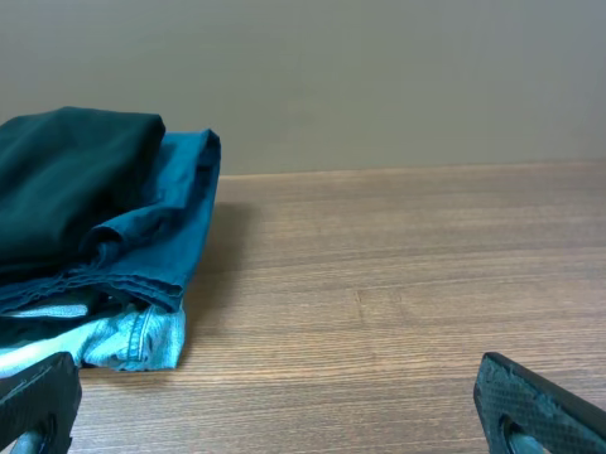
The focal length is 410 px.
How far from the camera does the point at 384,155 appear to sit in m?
0.619

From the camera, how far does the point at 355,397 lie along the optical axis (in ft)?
0.933

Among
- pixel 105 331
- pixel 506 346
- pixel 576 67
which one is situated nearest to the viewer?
pixel 105 331

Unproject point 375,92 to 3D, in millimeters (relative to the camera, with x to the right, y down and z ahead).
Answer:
(98, -184, 566)

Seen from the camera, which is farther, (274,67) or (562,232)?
(274,67)

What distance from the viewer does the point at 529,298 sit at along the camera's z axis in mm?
371

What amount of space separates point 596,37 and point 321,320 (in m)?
0.528

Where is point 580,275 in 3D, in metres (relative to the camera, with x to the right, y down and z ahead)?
(0.260, 0.046, 0.397)

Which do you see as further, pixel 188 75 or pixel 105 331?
pixel 188 75

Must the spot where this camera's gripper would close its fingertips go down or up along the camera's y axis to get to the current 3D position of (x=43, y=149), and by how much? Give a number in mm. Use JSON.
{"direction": "up", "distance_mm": 103}

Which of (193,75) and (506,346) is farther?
(193,75)

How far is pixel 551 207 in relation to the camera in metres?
0.510

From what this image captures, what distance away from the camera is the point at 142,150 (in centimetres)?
36.9

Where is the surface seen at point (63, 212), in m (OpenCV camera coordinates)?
(-0.165, -0.010, 0.273)

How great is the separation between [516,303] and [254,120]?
0.395 meters

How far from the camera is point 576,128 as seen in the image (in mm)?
615

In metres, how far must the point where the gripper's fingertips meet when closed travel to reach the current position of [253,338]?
0.245

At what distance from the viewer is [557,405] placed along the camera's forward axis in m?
0.071

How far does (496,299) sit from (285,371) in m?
0.200

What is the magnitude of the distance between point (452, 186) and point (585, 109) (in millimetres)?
231

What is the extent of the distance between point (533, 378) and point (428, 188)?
0.501 meters

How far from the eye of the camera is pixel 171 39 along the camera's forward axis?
50.8 centimetres

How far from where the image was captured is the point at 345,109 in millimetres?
575

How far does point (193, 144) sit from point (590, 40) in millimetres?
526

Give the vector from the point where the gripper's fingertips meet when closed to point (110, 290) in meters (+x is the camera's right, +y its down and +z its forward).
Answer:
(-0.135, 0.013, 0.197)

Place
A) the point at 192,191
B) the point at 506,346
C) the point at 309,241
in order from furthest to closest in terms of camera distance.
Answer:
the point at 309,241 → the point at 192,191 → the point at 506,346

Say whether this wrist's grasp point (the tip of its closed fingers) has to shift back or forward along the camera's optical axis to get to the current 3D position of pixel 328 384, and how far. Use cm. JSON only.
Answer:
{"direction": "forward", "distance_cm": 19.8}
